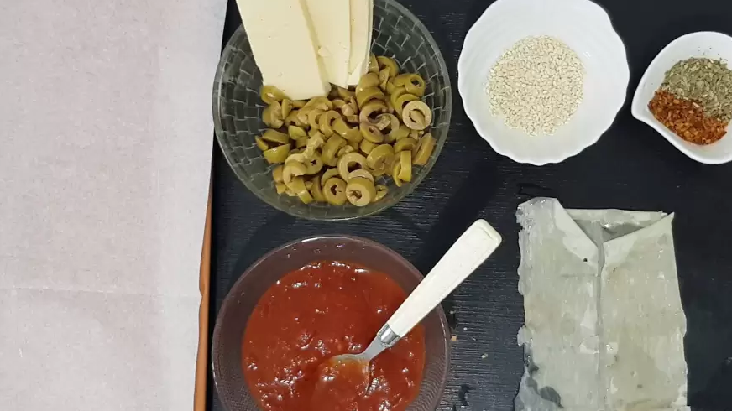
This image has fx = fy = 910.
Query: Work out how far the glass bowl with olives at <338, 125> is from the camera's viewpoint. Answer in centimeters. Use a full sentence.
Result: The camera's distance to the glass bowl with olives at <338, 125> comes out to 47.7 centimetres.
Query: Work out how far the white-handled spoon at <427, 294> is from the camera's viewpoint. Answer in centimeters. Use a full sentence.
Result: The camera's distance to the white-handled spoon at <427, 294> comes out to 46.0 centimetres.
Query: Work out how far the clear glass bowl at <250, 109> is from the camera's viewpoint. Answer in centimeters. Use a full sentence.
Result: The camera's distance to the clear glass bowl at <250, 109> comes out to 50.1 centimetres.
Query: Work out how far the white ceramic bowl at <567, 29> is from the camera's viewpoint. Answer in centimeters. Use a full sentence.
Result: The camera's distance to the white ceramic bowl at <567, 29> comes out to 50.4 centimetres.
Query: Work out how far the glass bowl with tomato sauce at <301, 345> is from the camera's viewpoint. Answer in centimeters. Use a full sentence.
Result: The camera's distance to the glass bowl with tomato sauce at <301, 345> comes out to 48.1 centimetres.
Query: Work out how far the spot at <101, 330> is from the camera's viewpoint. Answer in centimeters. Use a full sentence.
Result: The camera's distance to the spot at <101, 330> comes out to 51.3 centimetres.
